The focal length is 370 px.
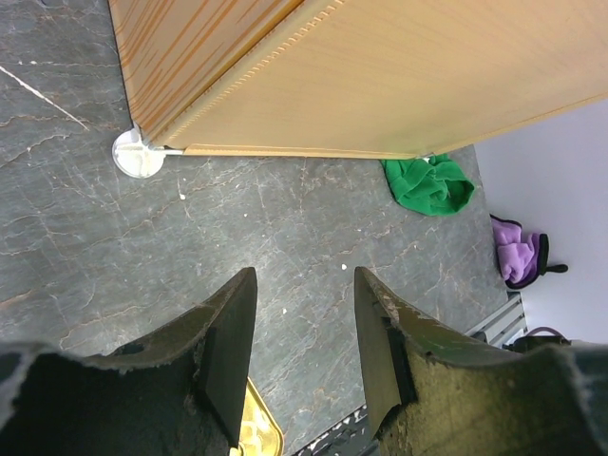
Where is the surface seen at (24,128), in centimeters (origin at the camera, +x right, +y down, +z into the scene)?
(-18.2, -6.3, 23.3)

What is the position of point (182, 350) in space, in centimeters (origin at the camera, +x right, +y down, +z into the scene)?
(-2.5, 2.4, 7.1)

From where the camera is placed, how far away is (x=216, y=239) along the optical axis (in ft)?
1.027

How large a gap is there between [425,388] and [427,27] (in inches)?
6.67

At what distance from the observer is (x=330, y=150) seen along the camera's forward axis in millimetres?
390

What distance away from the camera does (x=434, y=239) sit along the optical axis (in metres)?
0.570

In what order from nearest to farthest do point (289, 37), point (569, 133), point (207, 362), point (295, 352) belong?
1. point (207, 362)
2. point (289, 37)
3. point (295, 352)
4. point (569, 133)

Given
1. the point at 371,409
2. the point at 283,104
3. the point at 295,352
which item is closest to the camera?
the point at 371,409

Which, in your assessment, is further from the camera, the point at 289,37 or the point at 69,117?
the point at 69,117

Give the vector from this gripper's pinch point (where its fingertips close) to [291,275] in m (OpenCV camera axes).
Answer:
(-0.016, 0.028, 0.213)

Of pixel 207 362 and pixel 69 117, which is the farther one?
pixel 69 117

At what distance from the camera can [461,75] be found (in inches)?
9.70

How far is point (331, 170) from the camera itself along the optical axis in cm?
43.1

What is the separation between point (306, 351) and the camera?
1.175 feet

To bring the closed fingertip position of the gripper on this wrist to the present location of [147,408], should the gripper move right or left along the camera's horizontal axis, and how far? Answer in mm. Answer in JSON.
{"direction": "left", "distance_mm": 21}

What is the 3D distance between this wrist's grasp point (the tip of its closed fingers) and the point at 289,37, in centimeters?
10.1

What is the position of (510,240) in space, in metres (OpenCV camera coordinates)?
(0.394, 0.026, 0.722)

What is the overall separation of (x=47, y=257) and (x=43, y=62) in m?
0.132

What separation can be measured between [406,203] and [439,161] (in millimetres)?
127

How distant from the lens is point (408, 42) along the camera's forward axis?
7.28 inches

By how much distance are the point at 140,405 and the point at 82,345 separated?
0.739ft

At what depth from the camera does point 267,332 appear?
332 millimetres

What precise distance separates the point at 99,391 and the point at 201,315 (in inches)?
2.11

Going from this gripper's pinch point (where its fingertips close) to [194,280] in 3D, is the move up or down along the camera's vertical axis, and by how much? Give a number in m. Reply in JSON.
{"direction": "down", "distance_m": 0.023}

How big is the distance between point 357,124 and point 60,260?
0.241 meters

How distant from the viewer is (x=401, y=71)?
8.69 inches

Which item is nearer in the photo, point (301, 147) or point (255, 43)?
point (255, 43)
